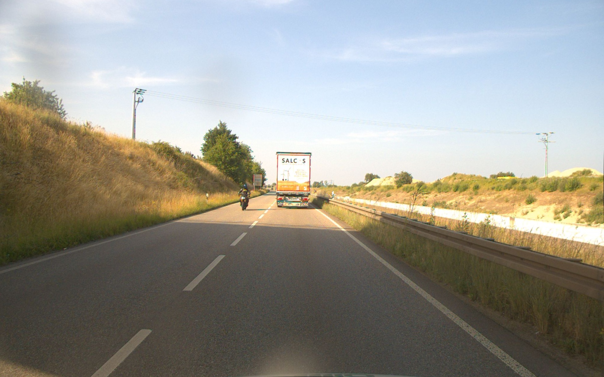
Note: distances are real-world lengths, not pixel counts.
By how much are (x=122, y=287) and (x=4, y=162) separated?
15.4 meters

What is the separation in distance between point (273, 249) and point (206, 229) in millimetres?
6603

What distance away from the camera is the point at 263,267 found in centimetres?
995

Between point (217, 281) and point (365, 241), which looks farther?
point (365, 241)

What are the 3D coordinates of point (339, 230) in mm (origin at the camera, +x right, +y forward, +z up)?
(1211, 18932, -1606)

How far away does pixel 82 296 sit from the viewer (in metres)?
7.14

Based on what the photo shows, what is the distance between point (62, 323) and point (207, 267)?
4.12m

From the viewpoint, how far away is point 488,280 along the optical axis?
7077 millimetres

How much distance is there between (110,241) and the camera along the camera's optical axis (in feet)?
47.9

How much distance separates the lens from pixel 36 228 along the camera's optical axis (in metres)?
13.7

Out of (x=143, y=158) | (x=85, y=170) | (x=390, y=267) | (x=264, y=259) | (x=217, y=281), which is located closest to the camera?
(x=217, y=281)

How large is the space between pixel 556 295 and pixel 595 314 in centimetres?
77

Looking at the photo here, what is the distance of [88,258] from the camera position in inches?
435

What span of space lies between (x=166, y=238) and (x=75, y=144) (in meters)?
20.4

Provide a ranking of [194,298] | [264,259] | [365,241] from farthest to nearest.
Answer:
[365,241] > [264,259] > [194,298]

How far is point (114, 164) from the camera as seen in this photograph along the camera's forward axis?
114 ft

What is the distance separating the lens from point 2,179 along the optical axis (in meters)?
17.3

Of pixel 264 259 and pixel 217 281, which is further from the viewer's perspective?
pixel 264 259

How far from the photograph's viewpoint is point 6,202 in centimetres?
1682

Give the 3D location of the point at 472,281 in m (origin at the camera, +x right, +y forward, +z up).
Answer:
(2.56, 7.83, -1.42)

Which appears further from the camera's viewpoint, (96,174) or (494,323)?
(96,174)

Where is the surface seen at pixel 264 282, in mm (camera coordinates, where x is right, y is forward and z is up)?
(-702, 8364, -1529)

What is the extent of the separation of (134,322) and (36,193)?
51.1ft
